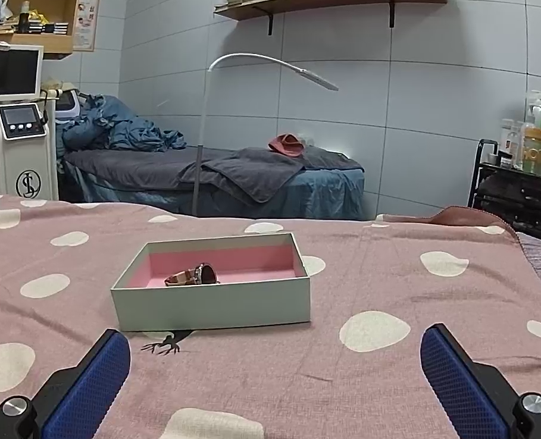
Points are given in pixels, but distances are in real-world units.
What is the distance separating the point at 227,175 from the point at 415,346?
90.7 centimetres

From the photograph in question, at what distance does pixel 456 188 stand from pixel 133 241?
1255 mm

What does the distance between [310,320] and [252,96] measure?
1.764 metres

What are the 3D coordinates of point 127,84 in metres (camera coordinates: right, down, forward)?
(-1.207, -1.134, 2.760)

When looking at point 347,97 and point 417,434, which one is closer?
point 417,434

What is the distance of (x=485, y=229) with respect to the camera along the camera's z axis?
0.540m

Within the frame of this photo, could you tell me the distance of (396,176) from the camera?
1510 millimetres

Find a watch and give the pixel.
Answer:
(194, 275)

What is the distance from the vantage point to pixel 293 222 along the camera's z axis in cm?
68.8

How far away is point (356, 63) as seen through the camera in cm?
152.1

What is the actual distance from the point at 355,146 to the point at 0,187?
160.6 cm

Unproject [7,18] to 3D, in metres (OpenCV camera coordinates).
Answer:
(-1.369, -1.050, 1.309)

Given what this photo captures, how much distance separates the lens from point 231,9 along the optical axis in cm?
171.8

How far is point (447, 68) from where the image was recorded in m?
1.268

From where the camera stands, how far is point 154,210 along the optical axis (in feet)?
2.490

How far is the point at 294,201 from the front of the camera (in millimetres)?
1125

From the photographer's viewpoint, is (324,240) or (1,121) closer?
(324,240)

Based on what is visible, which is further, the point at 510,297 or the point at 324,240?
the point at 324,240
